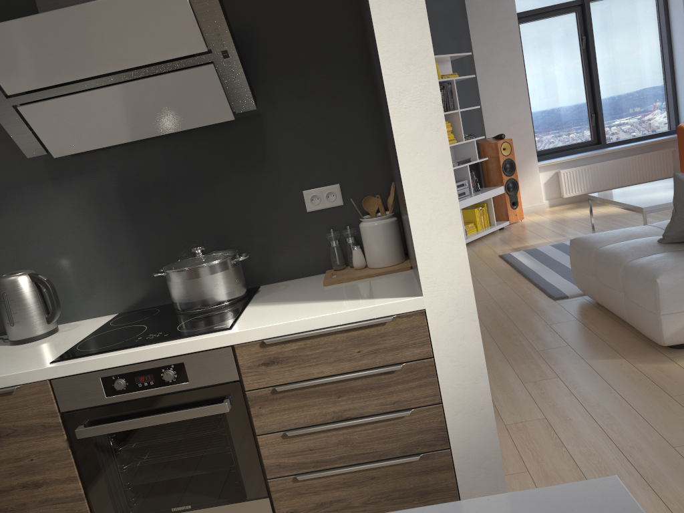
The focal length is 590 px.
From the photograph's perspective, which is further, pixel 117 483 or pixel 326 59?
pixel 326 59

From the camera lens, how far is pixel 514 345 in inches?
137

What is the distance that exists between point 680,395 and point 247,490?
6.20 feet

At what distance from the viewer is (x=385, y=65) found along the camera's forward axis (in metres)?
1.65

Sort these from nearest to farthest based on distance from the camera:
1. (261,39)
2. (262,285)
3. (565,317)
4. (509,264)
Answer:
(261,39) → (262,285) → (565,317) → (509,264)

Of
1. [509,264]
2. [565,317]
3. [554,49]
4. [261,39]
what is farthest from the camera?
[554,49]

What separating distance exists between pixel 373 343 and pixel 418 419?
0.29m

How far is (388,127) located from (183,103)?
77 centimetres

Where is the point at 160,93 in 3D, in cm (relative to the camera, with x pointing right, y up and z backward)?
(-64, 58, -209)

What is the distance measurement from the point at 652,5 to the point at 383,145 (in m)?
7.06

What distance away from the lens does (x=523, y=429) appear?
255cm

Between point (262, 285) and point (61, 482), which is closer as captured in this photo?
point (61, 482)

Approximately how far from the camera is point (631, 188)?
5299 millimetres

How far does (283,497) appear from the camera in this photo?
1916 mm

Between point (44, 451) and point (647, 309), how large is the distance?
272 cm

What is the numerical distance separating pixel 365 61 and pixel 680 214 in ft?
6.64

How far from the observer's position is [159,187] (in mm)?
2340

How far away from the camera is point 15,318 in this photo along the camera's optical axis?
222 cm

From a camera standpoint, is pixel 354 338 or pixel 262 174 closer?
pixel 354 338

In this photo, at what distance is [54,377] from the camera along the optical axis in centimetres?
186

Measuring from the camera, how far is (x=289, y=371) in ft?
6.01

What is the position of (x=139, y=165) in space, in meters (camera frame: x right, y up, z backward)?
(-0.79, 0.36, -2.32)

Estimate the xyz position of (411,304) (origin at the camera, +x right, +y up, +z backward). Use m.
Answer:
(0.21, -0.14, -1.78)
